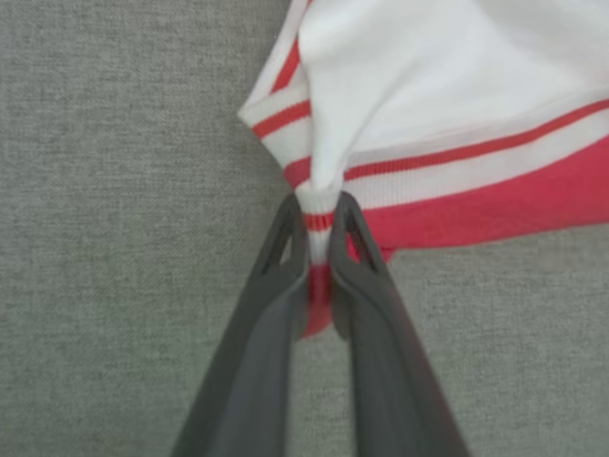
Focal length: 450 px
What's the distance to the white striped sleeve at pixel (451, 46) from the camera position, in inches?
In this image, the depth of the white striped sleeve at pixel (451, 46) is roughly 5.3 inches.
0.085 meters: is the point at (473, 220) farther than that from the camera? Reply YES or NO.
YES
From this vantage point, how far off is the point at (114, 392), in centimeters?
From the viewpoint of this photo, the point at (114, 392) is 13.2 centimeters away.
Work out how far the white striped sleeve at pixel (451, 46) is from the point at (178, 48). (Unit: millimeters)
Going straight from the white striped sleeve at pixel (451, 46) to the point at (178, 48) covers 86 millimeters.
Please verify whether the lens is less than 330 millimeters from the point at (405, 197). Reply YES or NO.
YES
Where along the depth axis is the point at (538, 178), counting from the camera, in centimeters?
In this image, the depth of the point at (538, 178) is roughly 14.6 centimeters.
